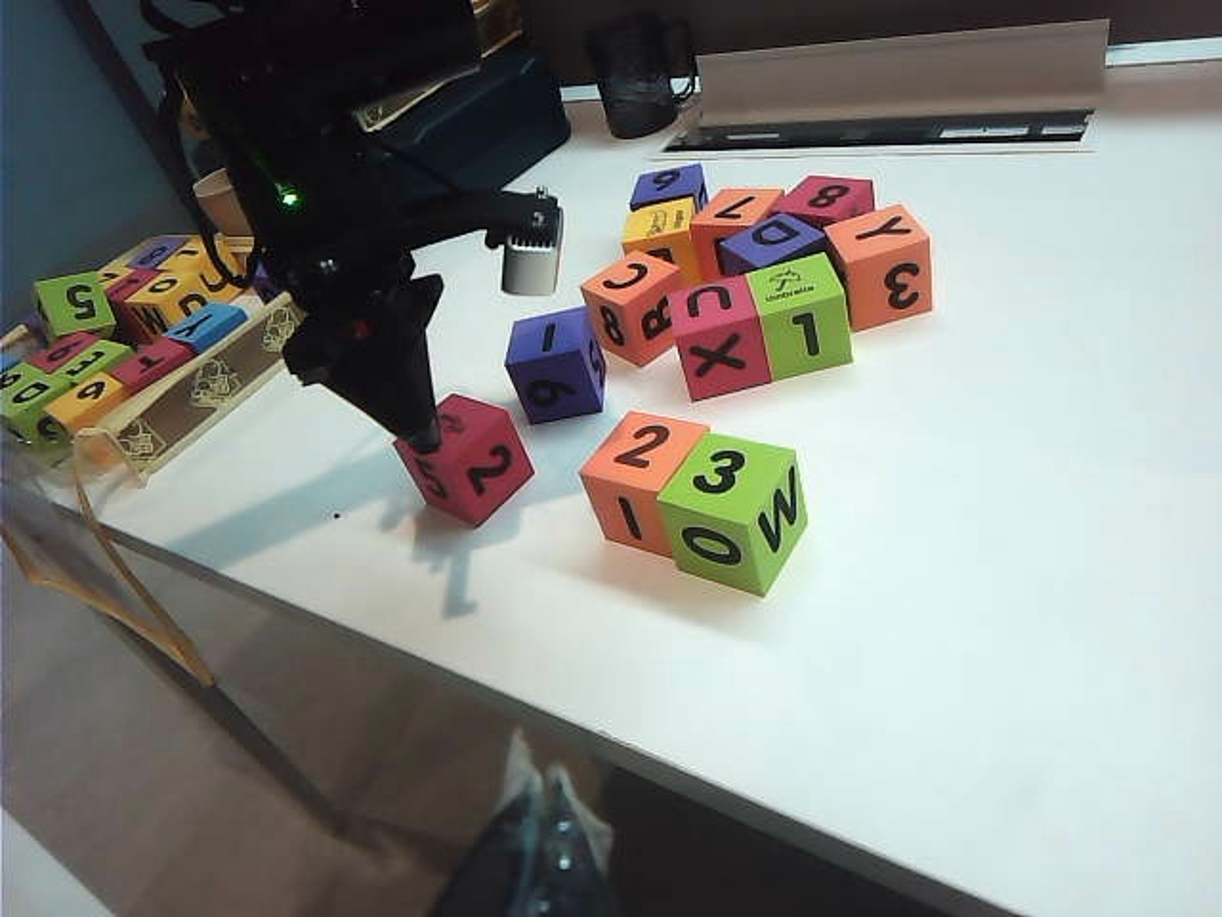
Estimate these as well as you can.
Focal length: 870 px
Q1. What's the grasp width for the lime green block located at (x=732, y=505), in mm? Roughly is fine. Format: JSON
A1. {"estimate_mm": 72}

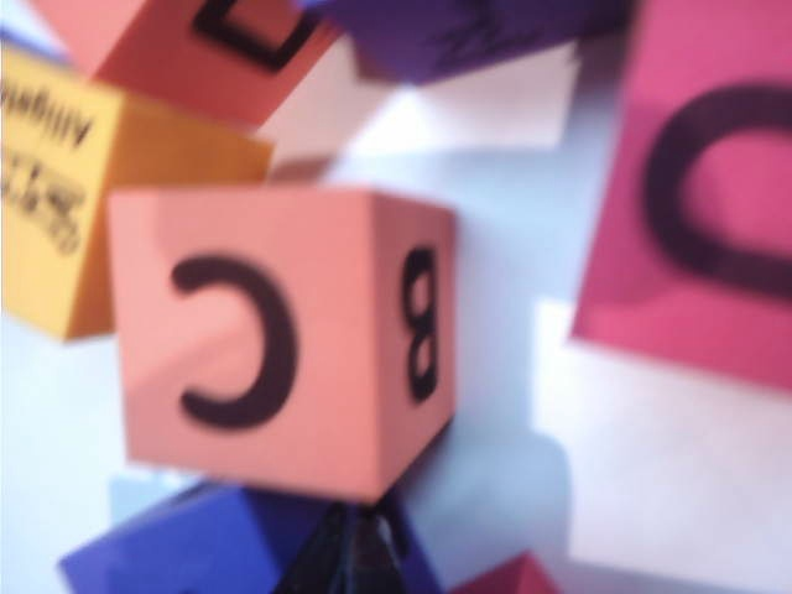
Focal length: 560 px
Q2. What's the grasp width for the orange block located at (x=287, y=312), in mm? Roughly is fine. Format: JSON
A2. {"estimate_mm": 67}

